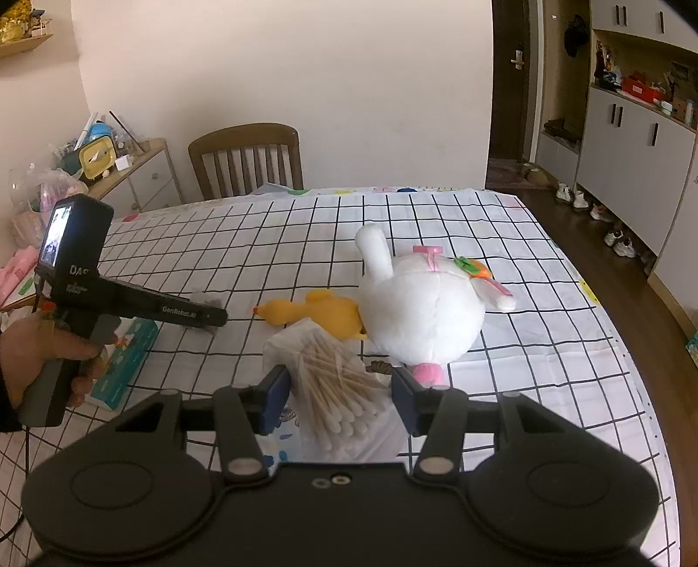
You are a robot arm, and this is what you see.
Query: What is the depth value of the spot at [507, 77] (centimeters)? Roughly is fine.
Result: Around 204 cm.
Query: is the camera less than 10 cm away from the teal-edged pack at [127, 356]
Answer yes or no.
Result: no
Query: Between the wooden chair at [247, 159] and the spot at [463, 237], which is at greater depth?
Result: The wooden chair at [247, 159] is the farther one.
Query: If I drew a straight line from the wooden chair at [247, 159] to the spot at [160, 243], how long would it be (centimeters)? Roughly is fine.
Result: Looks like 76 cm.
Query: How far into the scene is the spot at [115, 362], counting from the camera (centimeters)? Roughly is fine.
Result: Somewhere near 27 cm.
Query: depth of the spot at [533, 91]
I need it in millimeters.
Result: Around 2011 mm.
